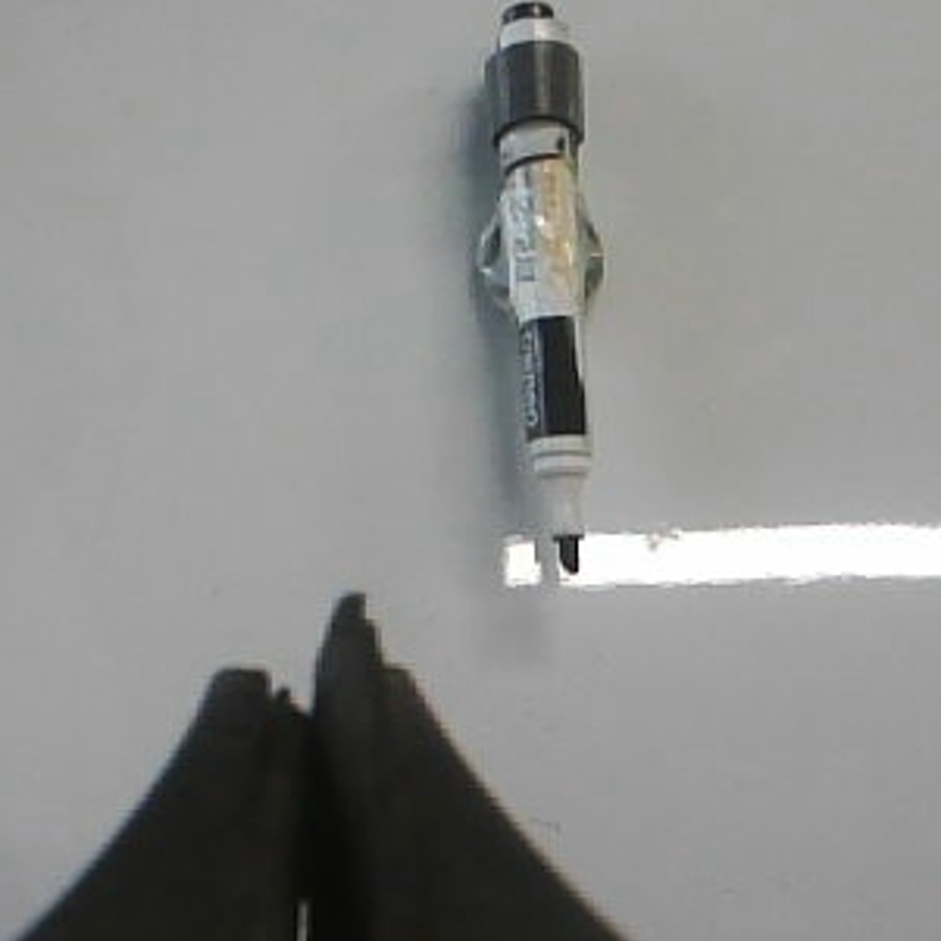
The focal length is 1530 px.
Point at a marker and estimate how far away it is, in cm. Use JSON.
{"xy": [545, 267], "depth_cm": 35.4}
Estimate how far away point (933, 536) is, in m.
0.361
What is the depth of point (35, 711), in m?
0.366
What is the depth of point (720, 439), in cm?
36.8
